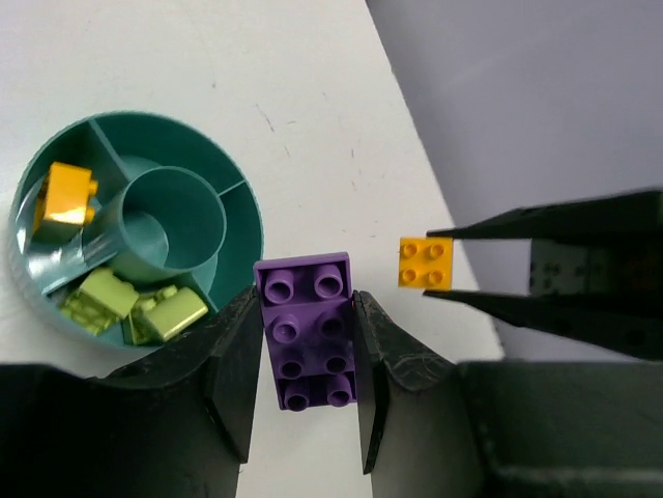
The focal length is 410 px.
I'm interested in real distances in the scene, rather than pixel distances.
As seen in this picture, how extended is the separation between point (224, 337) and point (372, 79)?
22.22 inches

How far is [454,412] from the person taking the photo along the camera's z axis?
0.042 m

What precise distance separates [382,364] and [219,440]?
3.7cm

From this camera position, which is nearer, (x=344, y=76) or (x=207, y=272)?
(x=207, y=272)

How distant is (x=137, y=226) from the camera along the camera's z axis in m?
0.308

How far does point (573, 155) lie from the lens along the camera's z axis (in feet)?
1.861

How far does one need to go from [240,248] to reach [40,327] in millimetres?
148

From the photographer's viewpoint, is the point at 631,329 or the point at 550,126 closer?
the point at 631,329

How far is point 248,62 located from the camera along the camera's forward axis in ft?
1.439

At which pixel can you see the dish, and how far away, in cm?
(171,140), 28.6 cm

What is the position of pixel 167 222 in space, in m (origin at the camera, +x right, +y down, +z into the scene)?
(-0.120, -0.023, 0.310)

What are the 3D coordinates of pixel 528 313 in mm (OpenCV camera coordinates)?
(114, 34, 226)

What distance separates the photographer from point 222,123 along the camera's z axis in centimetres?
40.4

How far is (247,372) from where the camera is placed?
11.0 cm

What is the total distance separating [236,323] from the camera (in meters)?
0.106

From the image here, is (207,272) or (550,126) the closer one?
(207,272)

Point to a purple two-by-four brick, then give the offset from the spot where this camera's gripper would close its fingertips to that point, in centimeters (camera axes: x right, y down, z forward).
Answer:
(311,332), offset (0.1, 1.1, -0.8)

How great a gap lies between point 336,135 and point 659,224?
381 millimetres

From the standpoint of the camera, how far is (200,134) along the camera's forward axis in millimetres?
278
